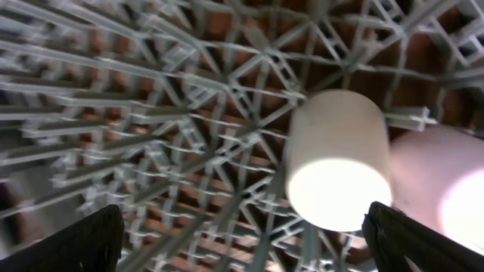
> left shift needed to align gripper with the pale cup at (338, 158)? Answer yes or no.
no
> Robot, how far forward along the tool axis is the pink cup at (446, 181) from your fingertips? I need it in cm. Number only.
4.6
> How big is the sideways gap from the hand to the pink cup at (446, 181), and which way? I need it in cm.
right by 12.0
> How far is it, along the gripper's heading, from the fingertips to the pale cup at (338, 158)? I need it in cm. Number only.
5.4
